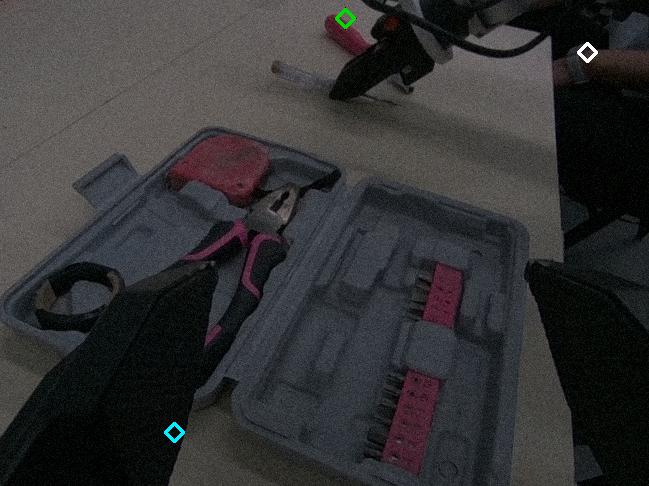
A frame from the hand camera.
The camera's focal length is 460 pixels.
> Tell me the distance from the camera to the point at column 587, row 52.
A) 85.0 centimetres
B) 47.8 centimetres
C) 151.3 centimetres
A
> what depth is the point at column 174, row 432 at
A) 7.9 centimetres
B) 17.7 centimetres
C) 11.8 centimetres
A
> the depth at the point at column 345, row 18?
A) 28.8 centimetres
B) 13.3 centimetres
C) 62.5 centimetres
C
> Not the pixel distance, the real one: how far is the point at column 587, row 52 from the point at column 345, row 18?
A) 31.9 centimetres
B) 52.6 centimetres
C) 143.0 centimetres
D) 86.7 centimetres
B
